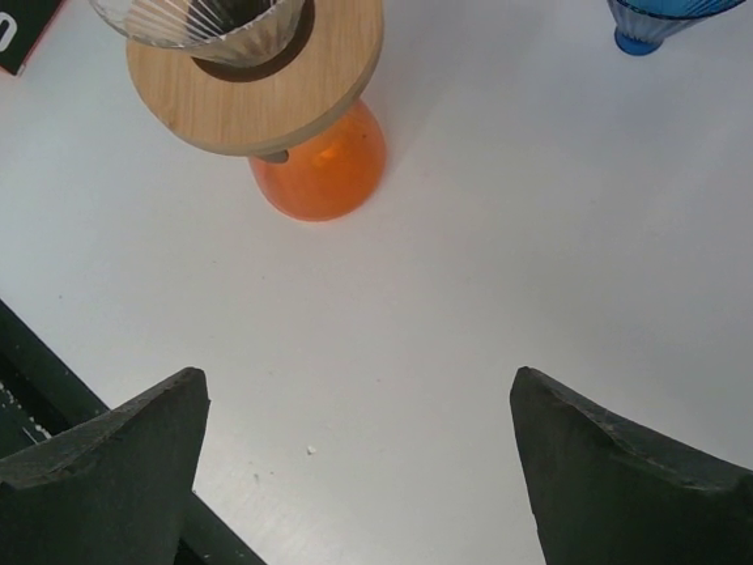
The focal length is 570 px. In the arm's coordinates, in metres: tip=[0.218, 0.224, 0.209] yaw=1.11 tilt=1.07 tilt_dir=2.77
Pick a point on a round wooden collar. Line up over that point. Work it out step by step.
Round wooden collar: pixel (258, 117)
Spot straight below the gripper: (417, 395)
Offset right in the image: about -0.056 m
Offset up in the image: about 0.114 m
Image right, in the arm's axes = (cos(yaw), sin(yaw)) = (cos(1.11), sin(1.11)) = (0.445, 0.896)
Image up, in the arm's axes = (-sin(yaw), cos(yaw)) = (-0.896, 0.445)
Move = offset right * image right + offset up * image up = -0.056 * (0.445, 0.896) + 0.114 * (-0.896, 0.445) = (-0.127, 0.001) m
Target = tip + move = (0.218, 0.224) + (-0.127, 0.001) = (0.091, 0.225) m
Length of the move = sqrt((-0.127)^2 + 0.001^2) = 0.127 m
Already lined up (within 0.02 m)? 0.127 >= 0.02, so no
